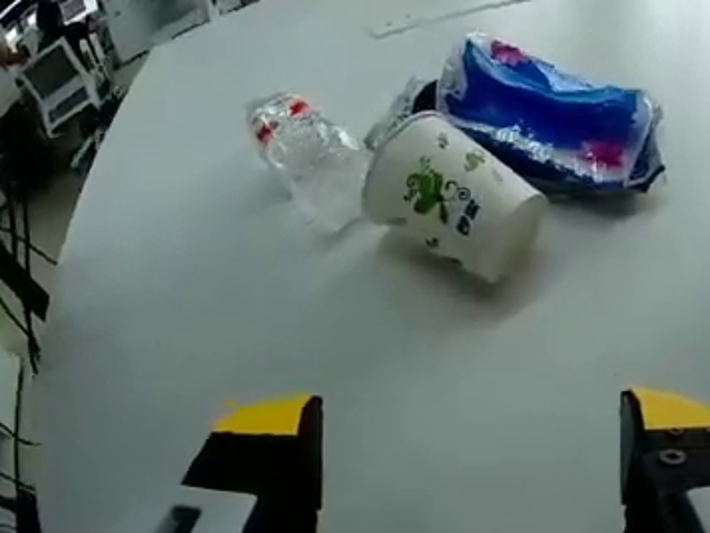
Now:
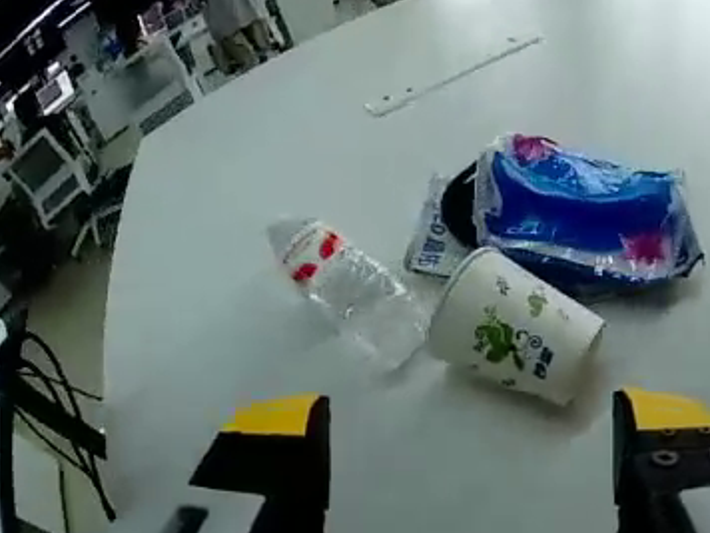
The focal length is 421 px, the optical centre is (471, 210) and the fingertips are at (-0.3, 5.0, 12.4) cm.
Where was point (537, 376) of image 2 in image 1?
[460, 232]
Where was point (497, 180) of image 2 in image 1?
[465, 66]
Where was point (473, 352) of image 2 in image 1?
[403, 203]
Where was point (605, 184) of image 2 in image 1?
[572, 89]
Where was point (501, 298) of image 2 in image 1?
[439, 151]
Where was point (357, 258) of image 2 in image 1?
[322, 129]
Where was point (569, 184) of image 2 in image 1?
[535, 82]
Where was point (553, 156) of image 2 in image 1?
[527, 63]
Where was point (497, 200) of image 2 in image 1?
[462, 85]
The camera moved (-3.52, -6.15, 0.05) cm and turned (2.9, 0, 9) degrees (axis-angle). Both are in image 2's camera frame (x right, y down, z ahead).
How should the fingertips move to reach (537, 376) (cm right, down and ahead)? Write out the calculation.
In image 1: (460, 232)
Lens distortion: too large to triangulate
Estimated depth ≈ 20.0 cm
Right of the camera ≈ 3.3 cm
Down from the camera ≈ 8.4 cm
Offset = (right, down, depth) − fingertips = (3.3, 8.4, 20.0) − (-0.3, 5.0, 12.4) = (3.6, 3.4, 7.6) cm
Between the fingers? no
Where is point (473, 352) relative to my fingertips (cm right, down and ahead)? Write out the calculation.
In image 1: (403, 203)
Lens distortion: small
With the camera's turn undone = (403, 203) rotated by (-2.9, 0, -9) degrees = (404, 235)
Disparity in y = 235 − 352 = -117 px
Pixels from centre = 235 − 210 = 25 px
Depth = (focal length × move down − pixels from centre × move ahead) ÷ disparity = (421 × (-6.15) − 25 × 0.05) ÷ (-117) = (-2589.15 − 1.25) ÷ (-117) = -2590.4 ÷ (-117) = 22.1 cm
Right of the camera ≈ 0.1 cm
Down from the camera ≈ 7.8 cm
Offset = (right, down, depth) − fingertips = (0.1, 7.8, 22.1) − (-0.3, 5.0, 12.4) = (0.4, 2.8, 9.7) cm
Between the fingers? no
